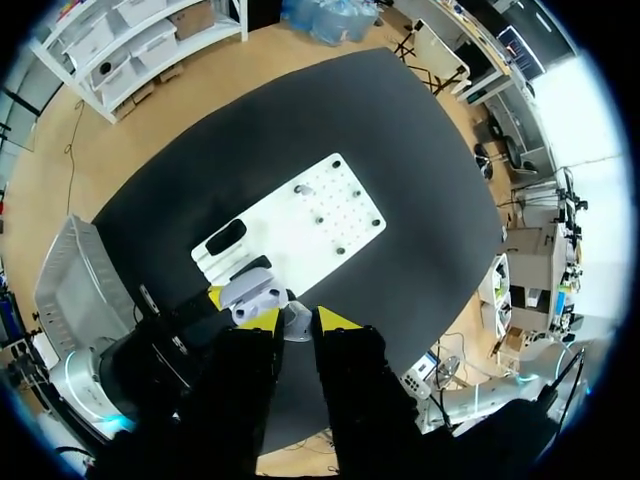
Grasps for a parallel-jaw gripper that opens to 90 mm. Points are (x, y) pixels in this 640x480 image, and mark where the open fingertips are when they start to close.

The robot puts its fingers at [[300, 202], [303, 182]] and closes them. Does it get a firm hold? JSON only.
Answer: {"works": true}

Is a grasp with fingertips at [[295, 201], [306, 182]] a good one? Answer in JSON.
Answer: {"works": true}

